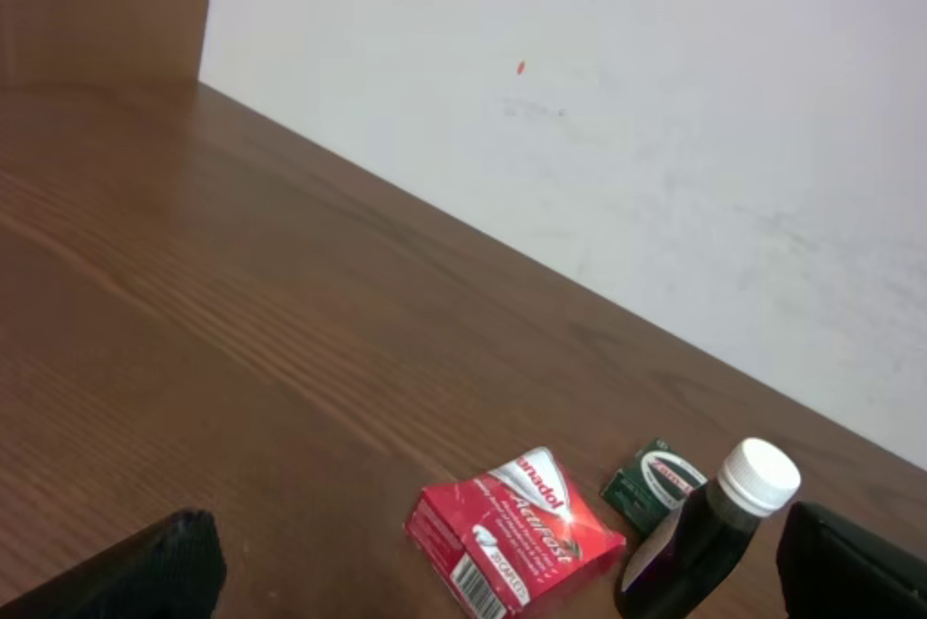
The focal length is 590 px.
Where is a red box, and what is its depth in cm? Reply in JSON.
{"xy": [505, 527], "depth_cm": 27.2}
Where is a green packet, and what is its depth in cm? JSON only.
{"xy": [650, 487], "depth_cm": 35.6}
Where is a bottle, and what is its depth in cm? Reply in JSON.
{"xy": [690, 552], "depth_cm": 27.4}
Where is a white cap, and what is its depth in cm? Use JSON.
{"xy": [759, 478], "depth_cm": 25.6}
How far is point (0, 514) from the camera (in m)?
0.229
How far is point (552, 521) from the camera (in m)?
0.288
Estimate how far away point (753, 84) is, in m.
0.504
